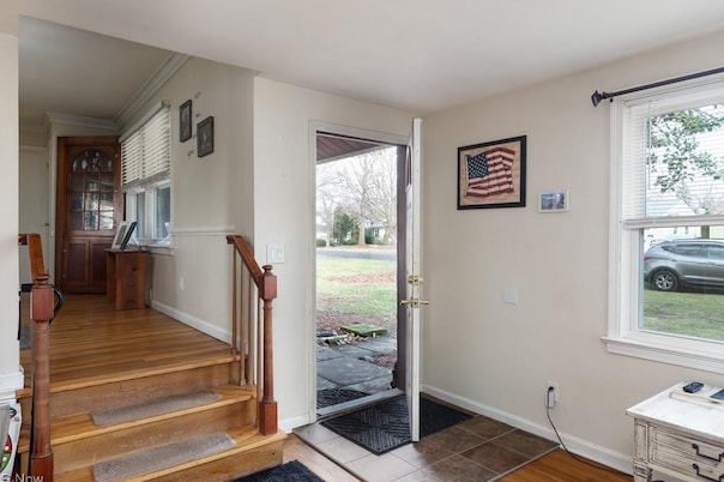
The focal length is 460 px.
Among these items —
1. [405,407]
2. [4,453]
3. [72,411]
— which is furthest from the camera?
[405,407]

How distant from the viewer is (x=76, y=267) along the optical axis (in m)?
6.06

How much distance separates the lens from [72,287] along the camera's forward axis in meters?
6.05

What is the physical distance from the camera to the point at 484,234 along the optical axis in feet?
11.2

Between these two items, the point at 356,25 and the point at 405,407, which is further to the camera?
the point at 405,407

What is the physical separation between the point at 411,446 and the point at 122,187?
502cm

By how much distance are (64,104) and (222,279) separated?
391 cm

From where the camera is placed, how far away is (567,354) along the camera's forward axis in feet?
9.55

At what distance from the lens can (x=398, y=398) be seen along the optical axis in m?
3.77

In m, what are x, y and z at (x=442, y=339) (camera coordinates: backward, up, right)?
(-3.73, -0.80, 0.66)

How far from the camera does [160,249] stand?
4714 millimetres

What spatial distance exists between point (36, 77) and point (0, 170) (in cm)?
318

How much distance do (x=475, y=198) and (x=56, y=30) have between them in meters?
3.42

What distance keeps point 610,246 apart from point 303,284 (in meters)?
1.96

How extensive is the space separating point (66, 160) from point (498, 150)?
555 cm

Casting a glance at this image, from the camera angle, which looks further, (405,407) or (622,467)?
(405,407)

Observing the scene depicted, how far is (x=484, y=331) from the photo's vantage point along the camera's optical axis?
341cm

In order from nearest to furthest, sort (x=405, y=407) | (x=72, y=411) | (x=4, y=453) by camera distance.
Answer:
(x=4, y=453) < (x=72, y=411) < (x=405, y=407)

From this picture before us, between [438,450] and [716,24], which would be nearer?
[716,24]

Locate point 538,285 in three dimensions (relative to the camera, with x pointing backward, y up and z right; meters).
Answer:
(-3.07, -0.30, 1.18)

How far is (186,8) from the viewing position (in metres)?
2.01

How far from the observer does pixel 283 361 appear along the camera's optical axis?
3122mm

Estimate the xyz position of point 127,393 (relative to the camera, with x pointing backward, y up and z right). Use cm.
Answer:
(-263, -88, -135)
